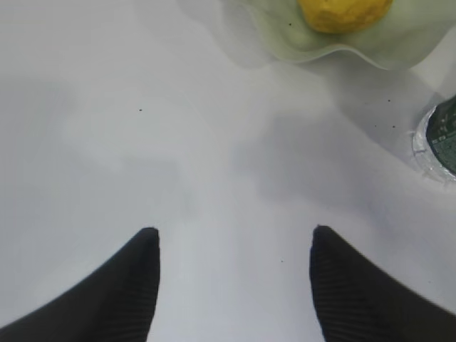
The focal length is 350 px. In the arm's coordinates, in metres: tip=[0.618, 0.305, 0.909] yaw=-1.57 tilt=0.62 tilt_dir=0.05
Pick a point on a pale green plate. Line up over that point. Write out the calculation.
Pale green plate: at (396, 43)
Spot straight below the gripper: (237, 250)
Offset right in the image ≈ 0.116 m
Offset up in the image ≈ 0.150 m
Image right, in the arm's axes = (cos(yaw), sin(yaw)) = (cos(-1.57), sin(-1.57)) = (0.001, -1.000)
Image up, in the arm's axes = (-sin(yaw), cos(yaw)) = (1.000, 0.001)
Move = offset right · image right + offset up · image up = 0.116 · (0.001, -1.000) + 0.150 · (1.000, 0.001) = (0.150, -0.116) m
Goal = tip + move = (0.618, 0.305) + (0.150, -0.116) = (0.768, 0.189) m
Length of the move = √(0.150² + (-0.116)²) = 0.190 m
Lined up already (within 0.02 m)? 0.190 ≥ 0.02, so no
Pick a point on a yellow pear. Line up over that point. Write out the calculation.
Yellow pear: at (326, 16)
Spot straight below the gripper: (237, 250)
Offset right in the image ≈ 0.062 m
Offset up in the image ≈ 0.163 m
Image right, in the arm's axes = (cos(yaw), sin(yaw)) = (cos(-1.57), sin(-1.57)) = (0.001, -1.000)
Image up, in the arm's axes = (-sin(yaw), cos(yaw)) = (1.000, 0.001)
Move = offset right · image right + offset up · image up = 0.062 · (0.001, -1.000) + 0.163 · (1.000, 0.001) = (0.163, -0.062) m
Goal = tip + move = (0.618, 0.305) + (0.163, -0.062) = (0.781, 0.243) m
Length of the move = √(0.163² + (-0.062)²) = 0.174 m
Lined up already (within 0.02 m)? 0.174 ≥ 0.02, so no
